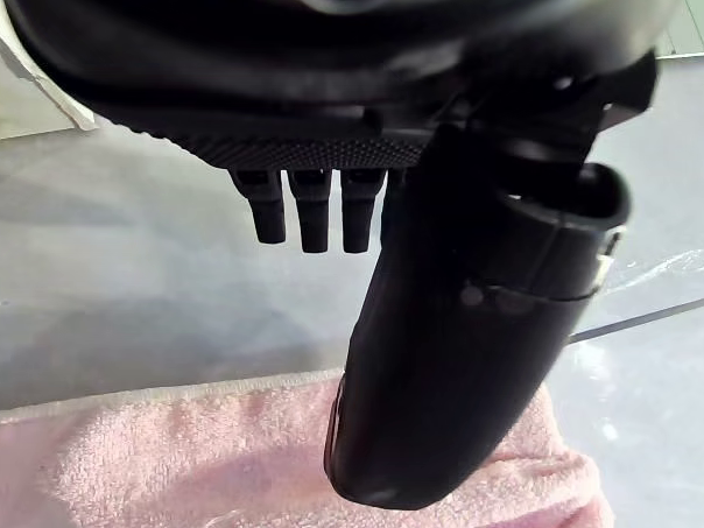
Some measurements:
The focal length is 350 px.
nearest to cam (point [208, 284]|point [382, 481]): Point [382, 481]
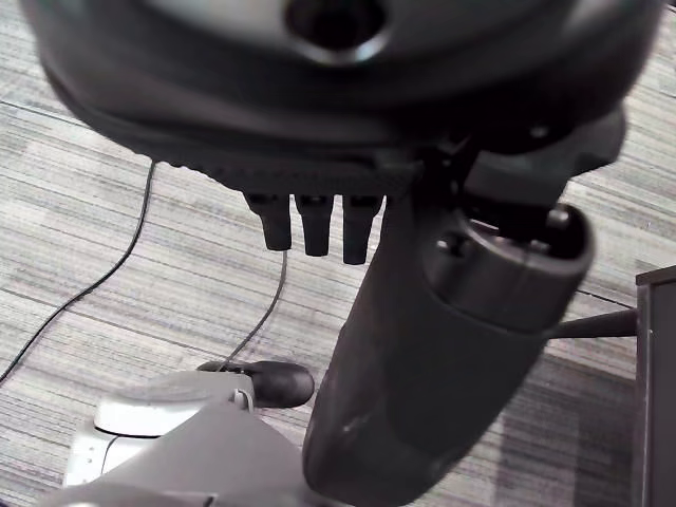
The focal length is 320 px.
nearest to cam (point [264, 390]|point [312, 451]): Point [312, 451]
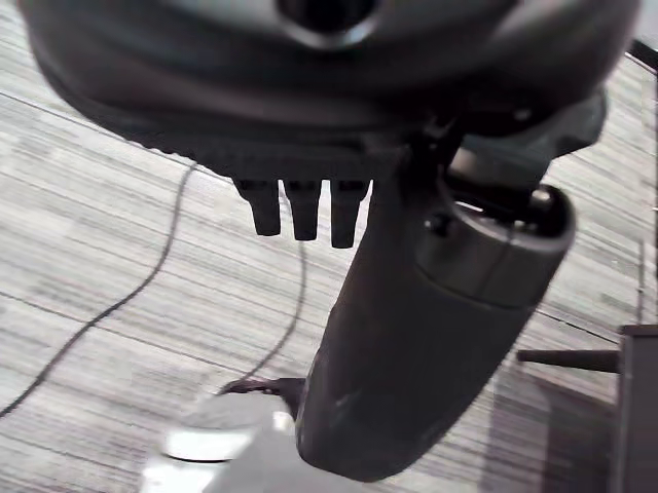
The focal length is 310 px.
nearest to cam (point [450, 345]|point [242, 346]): Point [450, 345]
